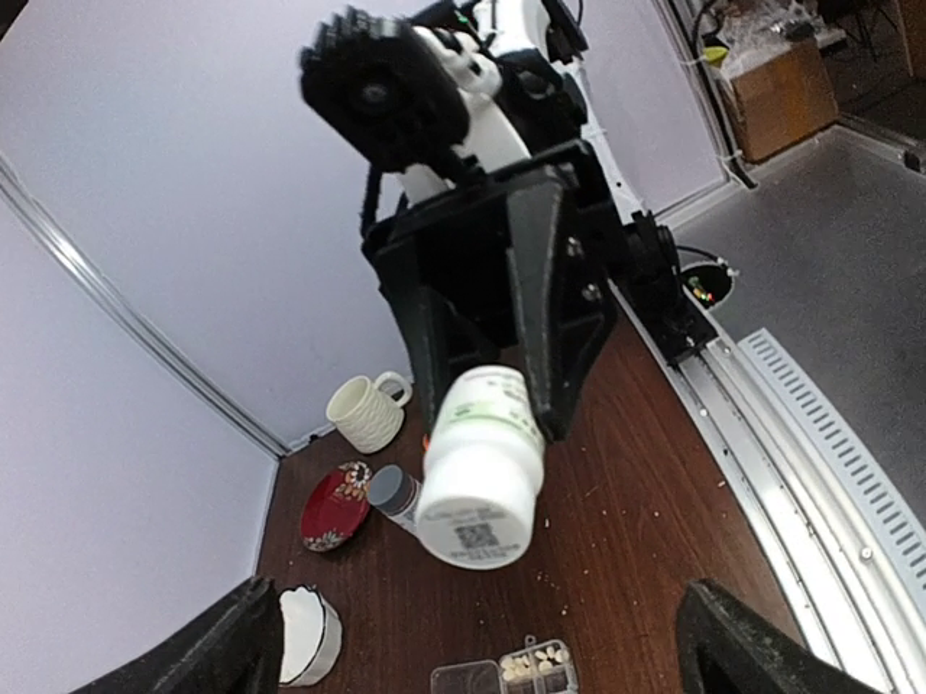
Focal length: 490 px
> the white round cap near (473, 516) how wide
~2.4 centimeters
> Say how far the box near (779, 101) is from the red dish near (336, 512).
~96.6 centimeters
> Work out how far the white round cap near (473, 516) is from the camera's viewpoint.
~9.7 centimeters
